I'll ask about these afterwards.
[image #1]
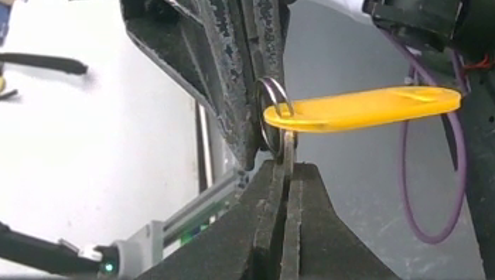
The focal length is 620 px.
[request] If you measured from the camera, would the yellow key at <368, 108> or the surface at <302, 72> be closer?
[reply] the yellow key at <368, 108>
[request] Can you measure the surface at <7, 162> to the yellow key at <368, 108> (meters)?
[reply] 2.55 metres
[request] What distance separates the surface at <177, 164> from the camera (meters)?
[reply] 2.82 metres
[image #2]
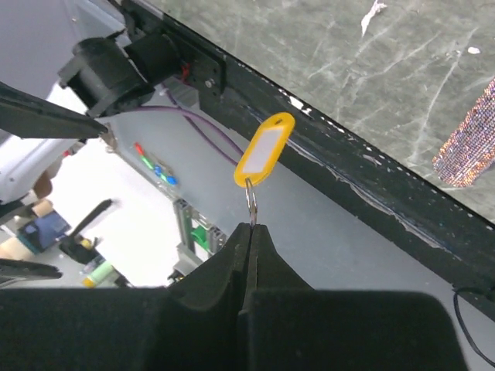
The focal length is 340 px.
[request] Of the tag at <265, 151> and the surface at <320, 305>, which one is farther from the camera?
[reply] the tag at <265, 151>
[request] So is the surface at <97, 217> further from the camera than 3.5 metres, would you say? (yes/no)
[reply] no
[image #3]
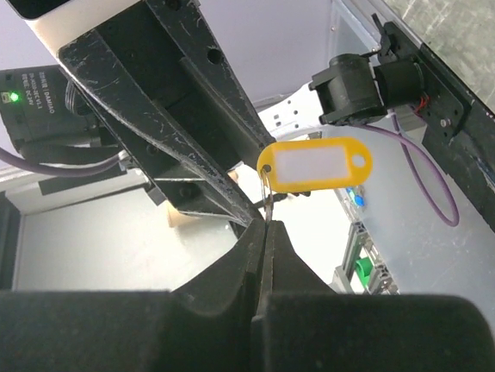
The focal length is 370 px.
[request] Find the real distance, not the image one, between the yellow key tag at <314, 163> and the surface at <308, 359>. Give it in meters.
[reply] 0.13 metres
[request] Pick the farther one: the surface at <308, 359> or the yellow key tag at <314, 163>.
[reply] the yellow key tag at <314, 163>
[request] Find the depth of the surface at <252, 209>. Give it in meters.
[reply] 0.16 metres
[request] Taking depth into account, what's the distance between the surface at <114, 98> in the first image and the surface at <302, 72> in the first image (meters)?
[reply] 2.07 metres
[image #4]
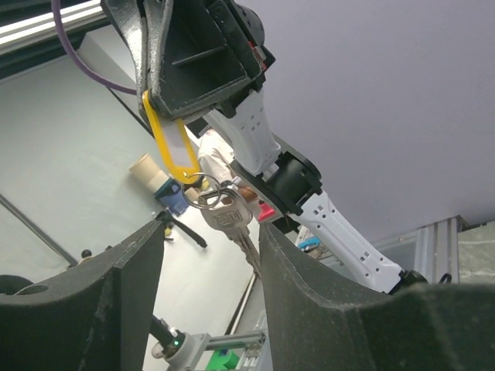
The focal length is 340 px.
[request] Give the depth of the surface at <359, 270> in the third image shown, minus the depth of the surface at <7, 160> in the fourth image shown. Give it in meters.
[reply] -1.50 metres
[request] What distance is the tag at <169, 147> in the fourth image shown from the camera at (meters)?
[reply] 0.14 metres
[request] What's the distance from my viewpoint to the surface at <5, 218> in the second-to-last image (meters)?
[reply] 3.24 metres
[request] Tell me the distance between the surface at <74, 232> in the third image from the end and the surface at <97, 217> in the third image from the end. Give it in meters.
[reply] 0.19 metres
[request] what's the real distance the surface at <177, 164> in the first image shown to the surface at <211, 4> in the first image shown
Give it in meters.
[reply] 2.69 metres
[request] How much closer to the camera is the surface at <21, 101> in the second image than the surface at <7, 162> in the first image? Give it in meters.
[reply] 2.33 metres
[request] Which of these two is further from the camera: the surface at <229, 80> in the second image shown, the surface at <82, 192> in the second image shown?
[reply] the surface at <82, 192> in the second image shown
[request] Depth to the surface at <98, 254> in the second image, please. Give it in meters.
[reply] 2.52 metres
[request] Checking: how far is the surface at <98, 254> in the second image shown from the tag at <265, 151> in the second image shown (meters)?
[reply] 2.65 metres
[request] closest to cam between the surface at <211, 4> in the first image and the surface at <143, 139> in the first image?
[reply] the surface at <211, 4> in the first image
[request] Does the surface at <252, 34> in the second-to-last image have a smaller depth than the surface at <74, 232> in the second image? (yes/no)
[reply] yes
